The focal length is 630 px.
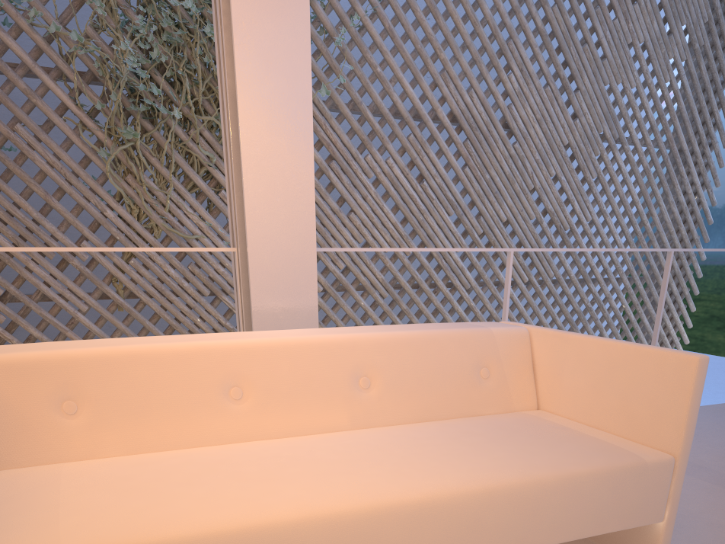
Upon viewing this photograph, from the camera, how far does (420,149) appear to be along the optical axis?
137 inches

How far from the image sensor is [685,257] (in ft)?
14.9

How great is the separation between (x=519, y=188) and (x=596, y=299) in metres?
0.93

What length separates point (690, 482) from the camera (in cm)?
134

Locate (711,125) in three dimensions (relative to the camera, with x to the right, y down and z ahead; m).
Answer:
(2.18, -0.84, 4.52)

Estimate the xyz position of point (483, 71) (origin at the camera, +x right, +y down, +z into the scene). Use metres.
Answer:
(0.59, -0.90, 3.64)

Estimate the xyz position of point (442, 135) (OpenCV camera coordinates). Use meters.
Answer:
(0.55, -0.86, 4.96)

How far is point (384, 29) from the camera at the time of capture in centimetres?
343

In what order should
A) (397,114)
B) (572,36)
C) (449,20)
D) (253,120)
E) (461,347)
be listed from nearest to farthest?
(461,347)
(253,120)
(397,114)
(572,36)
(449,20)

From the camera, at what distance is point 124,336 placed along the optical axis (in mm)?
4130

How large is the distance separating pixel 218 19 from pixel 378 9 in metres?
1.98

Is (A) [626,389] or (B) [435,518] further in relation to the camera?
(A) [626,389]

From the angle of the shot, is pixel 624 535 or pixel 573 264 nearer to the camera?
pixel 624 535

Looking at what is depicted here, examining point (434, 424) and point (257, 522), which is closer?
point (257, 522)

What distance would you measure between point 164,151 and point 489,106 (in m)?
1.67

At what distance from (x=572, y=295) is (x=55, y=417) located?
3.60 m

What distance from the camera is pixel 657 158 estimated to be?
431 cm

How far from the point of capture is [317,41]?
10.5 feet

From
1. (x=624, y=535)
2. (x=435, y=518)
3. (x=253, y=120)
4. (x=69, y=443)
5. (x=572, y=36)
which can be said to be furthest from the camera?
(x=572, y=36)

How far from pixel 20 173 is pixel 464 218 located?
205cm

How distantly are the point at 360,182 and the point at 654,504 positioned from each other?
8.44 ft

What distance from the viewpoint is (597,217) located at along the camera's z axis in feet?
13.5

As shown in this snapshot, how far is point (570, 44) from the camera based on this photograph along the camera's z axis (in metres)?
3.90
